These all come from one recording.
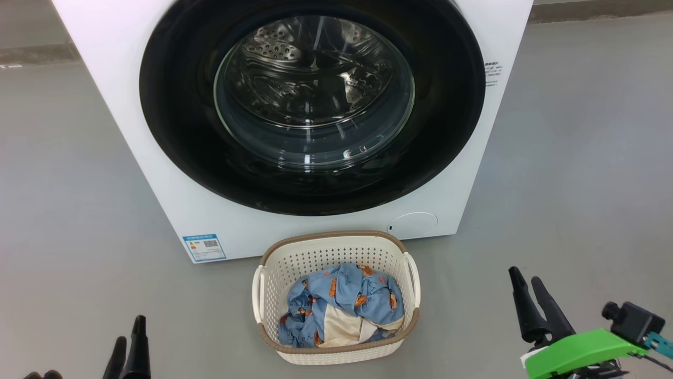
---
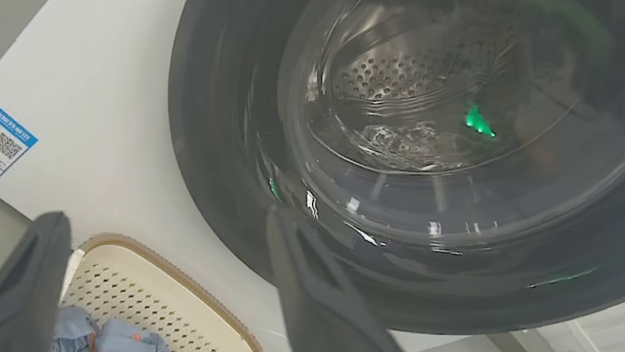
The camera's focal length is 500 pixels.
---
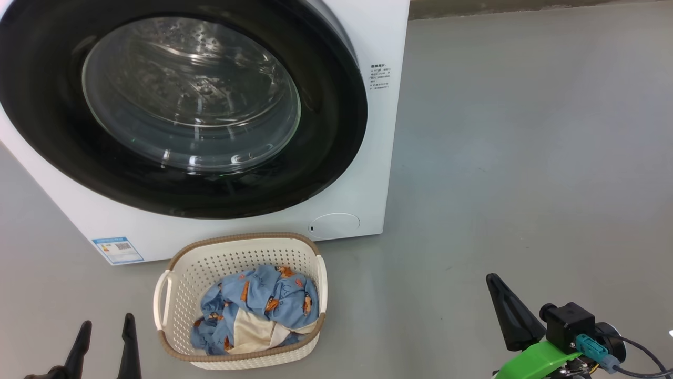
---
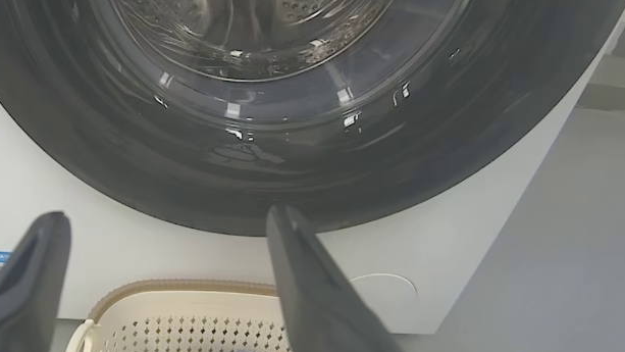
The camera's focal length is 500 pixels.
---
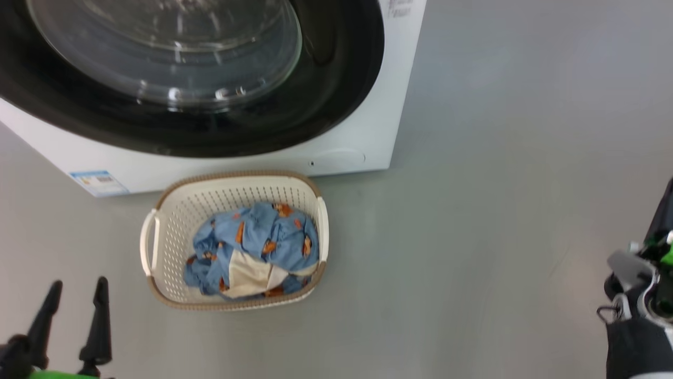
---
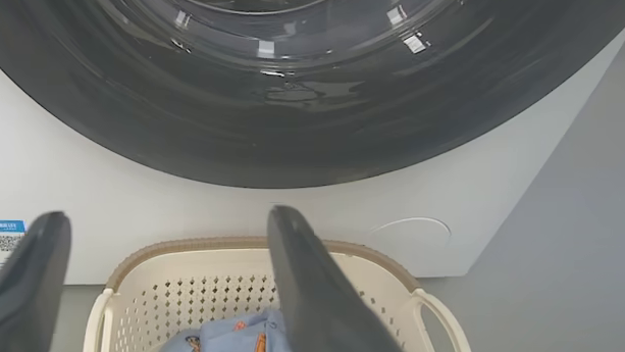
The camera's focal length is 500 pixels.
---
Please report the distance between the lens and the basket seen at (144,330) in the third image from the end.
Depth: 51.4 cm.
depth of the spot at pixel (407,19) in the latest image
Close to 40.0 cm.
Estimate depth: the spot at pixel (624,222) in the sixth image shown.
Somewhere near 84.3 cm.
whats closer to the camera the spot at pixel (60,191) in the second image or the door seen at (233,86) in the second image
The door seen at (233,86) in the second image is the nearer one.
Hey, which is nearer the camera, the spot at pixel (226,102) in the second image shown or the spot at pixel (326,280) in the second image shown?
The spot at pixel (326,280) in the second image shown is the nearer one.
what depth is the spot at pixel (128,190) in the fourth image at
Roughly 41.9 cm.
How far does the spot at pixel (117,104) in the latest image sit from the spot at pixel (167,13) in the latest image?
Estimated: 7.8 cm.
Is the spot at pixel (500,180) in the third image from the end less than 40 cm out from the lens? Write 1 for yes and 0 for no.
0
